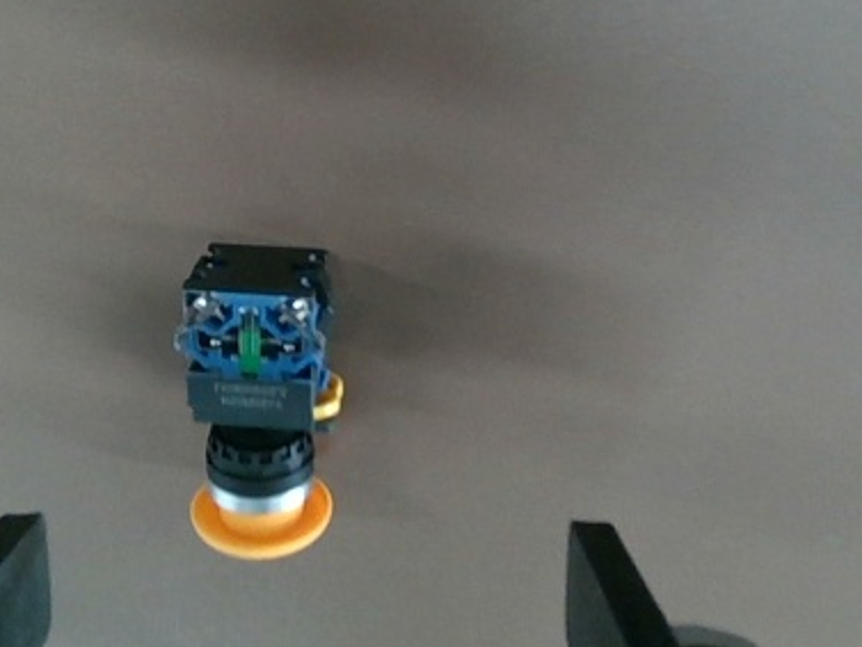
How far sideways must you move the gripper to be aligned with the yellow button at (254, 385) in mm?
left by 18 millimeters
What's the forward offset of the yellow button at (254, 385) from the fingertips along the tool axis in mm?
approximately 57 millimeters
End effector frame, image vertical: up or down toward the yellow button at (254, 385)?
up
